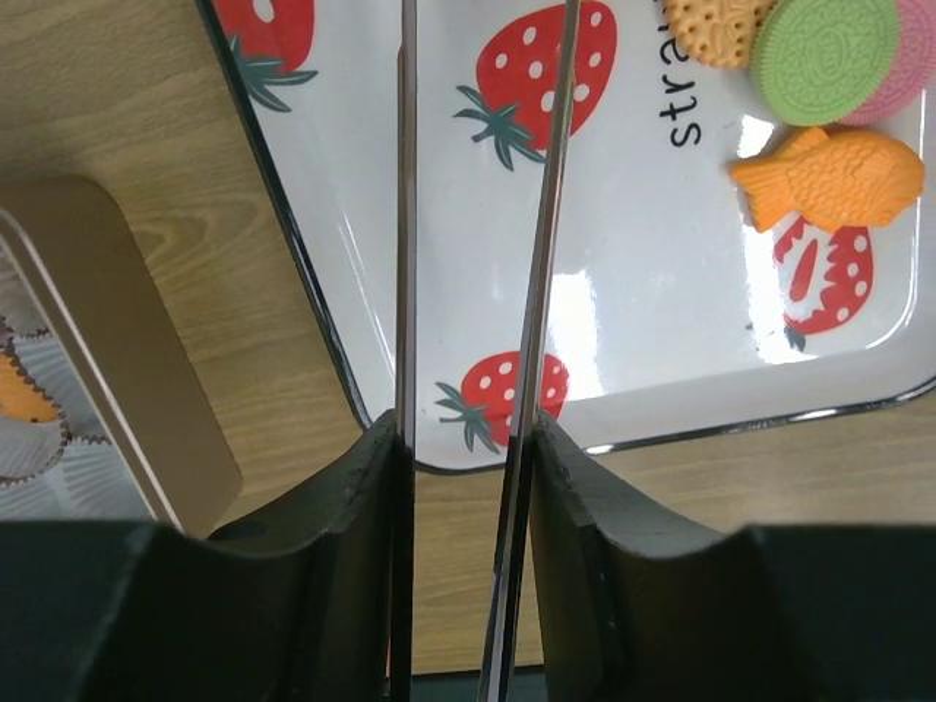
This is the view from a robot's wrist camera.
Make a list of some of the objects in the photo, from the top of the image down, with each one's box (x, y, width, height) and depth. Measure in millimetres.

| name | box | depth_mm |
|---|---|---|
| white strawberry tray | [209, 0, 727, 471] | 246 |
| green round cookie | [750, 0, 151, 126] | 185 |
| orange fish-shaped cookie | [730, 127, 194, 107] | 199 |
| brown box | [0, 177, 241, 360] | 227 |
| white paper baking cup | [0, 246, 48, 90] | 257 |
| white paper baking cup | [12, 333, 93, 104] | 266 |
| white paper baking cup | [0, 342, 63, 81] | 294 |
| orange fish-shaped cookie | [0, 352, 58, 71] | 293 |
| white paper baking cup | [0, 415, 67, 66] | 301 |
| white paper baking cup | [58, 439, 93, 80] | 293 |
| white paper baking cup | [0, 475, 66, 46] | 310 |

